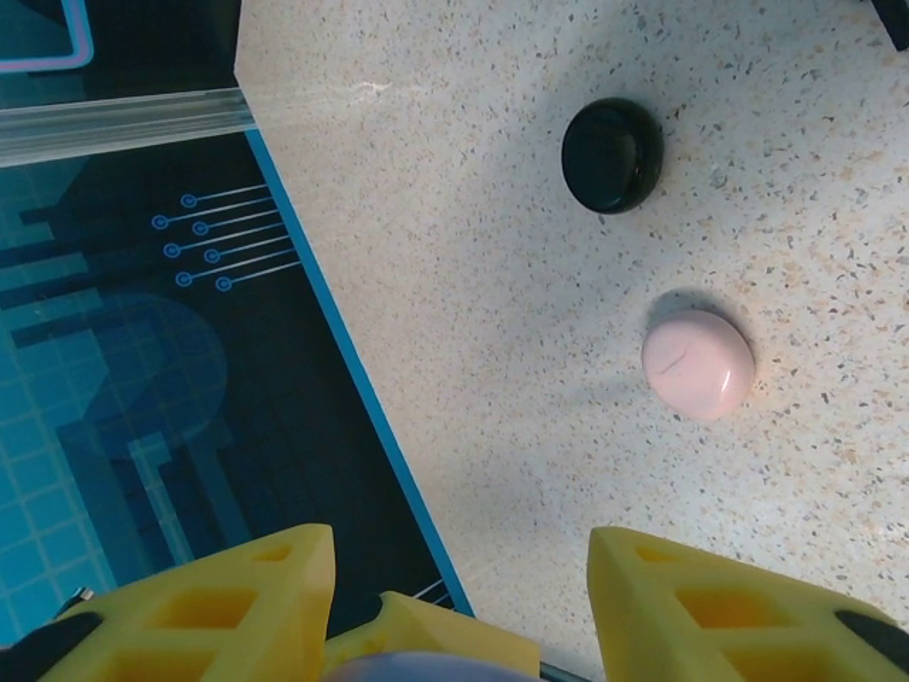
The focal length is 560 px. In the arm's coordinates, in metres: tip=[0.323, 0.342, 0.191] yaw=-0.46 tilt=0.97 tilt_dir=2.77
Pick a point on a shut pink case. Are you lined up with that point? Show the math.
Shut pink case: pixel (698, 364)
Where the gripper would land if lowered vertically: right of the image
Error right in the image: about -0.055 m
Error up in the image: about -0.049 m
Image right, in the arm's axes = (cos(yaw), sin(yaw)) = (cos(-0.46), sin(-0.46)) = (0.896, -0.444)
Image up, in the arm's axes = (-sin(yaw), cos(yaw)) = (0.444, 0.896)
Move = error right * image right + error up * image up = -0.055 * (0.896, -0.444) + (-0.049) * (0.444, 0.896) = (-0.071, -0.019) m
New position = tip + move = (0.323, 0.342) + (-0.071, -0.019) = (0.252, 0.323) m
Distance to move = sqrt((-0.071)^2 + (-0.019)^2) = 0.073 m
Lined up (within 0.02 m)? 0.073 >= 0.02, so no
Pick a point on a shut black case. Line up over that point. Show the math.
Shut black case: pixel (610, 154)
Where the gripper would land if lowered vertically: right of the image
Error right in the image: about -0.113 m
Error up in the image: about 0.028 m
Image right, in the arm's axes = (cos(yaw), sin(yaw)) = (cos(-0.46), sin(-0.46)) = (0.896, -0.444)
Image up, in the arm's axes = (-sin(yaw), cos(yaw)) = (0.444, 0.896)
Move = error right * image right + error up * image up = -0.113 * (0.896, -0.444) + 0.028 * (0.444, 0.896) = (-0.089, 0.075) m
New position = tip + move = (0.323, 0.342) + (-0.089, 0.075) = (0.234, 0.417) m
Distance to move = sqrt((-0.089)^2 + 0.075^2) = 0.116 m
Lined up already (within 0.02 m)? 0.116 >= 0.02, so no
